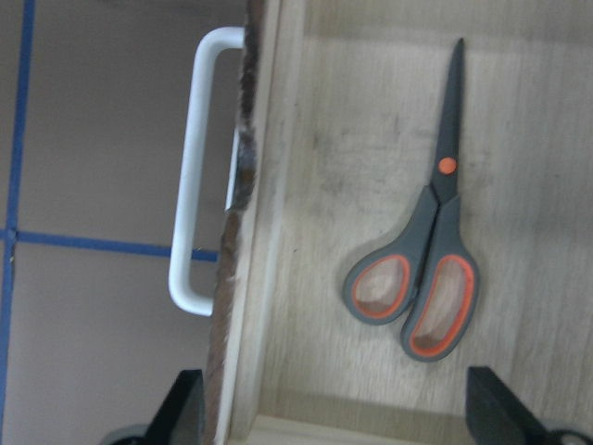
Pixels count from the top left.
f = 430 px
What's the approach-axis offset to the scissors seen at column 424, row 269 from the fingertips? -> 0.106 m
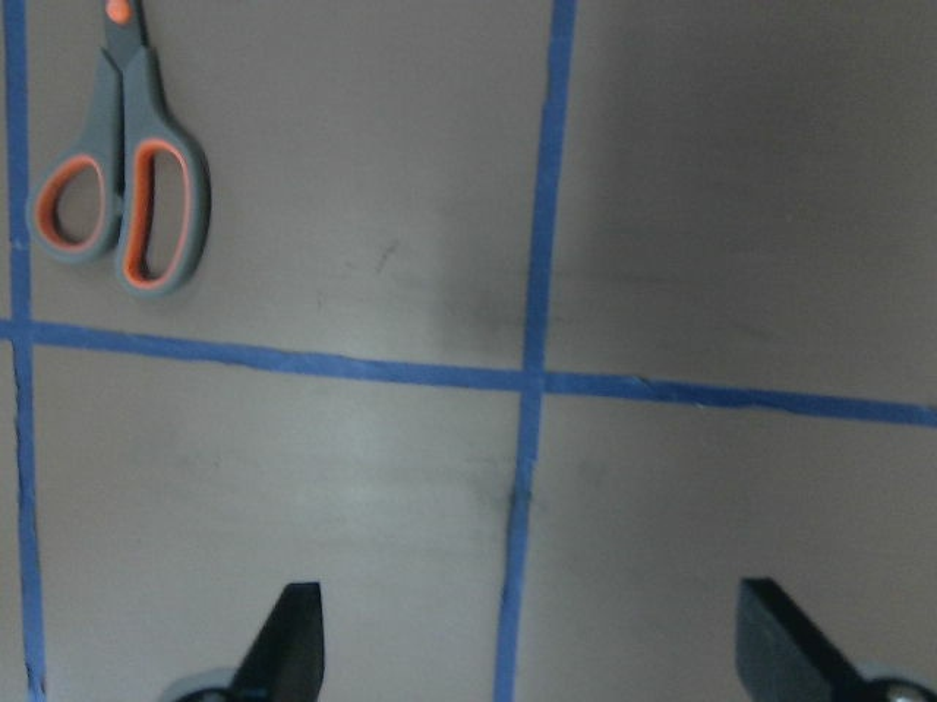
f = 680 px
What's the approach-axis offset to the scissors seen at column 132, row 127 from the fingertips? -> 0.153 m
